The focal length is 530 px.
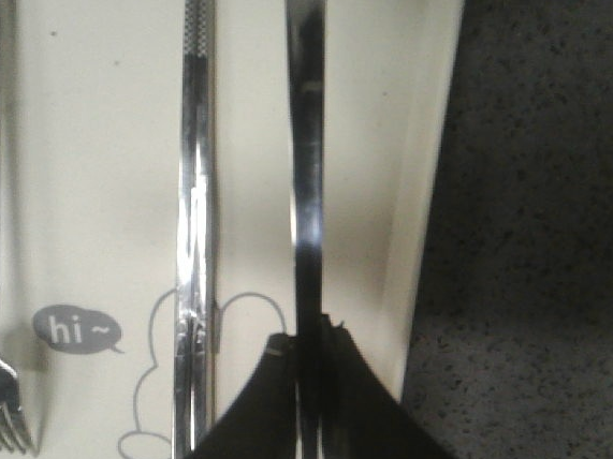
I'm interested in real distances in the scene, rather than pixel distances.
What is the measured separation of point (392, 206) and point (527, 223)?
1.67 inches

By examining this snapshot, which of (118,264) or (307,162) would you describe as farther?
(118,264)

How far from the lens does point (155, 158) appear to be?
17.0 cm

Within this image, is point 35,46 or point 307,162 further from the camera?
point 35,46

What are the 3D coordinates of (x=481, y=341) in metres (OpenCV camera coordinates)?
(0.058, 0.037, 0.176)

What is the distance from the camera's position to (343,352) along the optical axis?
101 millimetres

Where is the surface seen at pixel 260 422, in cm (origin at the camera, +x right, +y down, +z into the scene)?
(-0.7, 2.9, 7.9)

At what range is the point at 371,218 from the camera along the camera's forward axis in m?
0.169

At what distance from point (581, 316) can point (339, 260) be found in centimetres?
7.9

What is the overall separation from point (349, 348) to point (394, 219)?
72mm

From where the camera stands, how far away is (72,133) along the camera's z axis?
0.170m

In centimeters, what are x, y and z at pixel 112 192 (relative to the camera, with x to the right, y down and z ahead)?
(-6.4, -1.2, 17.4)

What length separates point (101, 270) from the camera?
180 millimetres

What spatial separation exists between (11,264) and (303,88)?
14.6cm

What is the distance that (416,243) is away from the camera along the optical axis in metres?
0.167

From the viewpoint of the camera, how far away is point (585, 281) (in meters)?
0.169

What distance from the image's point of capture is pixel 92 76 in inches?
6.54

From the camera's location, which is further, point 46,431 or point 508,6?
point 46,431

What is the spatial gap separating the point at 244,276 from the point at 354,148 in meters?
0.056

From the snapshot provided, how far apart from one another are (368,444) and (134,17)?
0.143m

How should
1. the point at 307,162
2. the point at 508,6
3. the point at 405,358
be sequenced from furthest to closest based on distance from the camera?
the point at 405,358 → the point at 508,6 → the point at 307,162

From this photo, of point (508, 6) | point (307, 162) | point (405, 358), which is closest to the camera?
point (307, 162)

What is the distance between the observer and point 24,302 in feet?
0.606
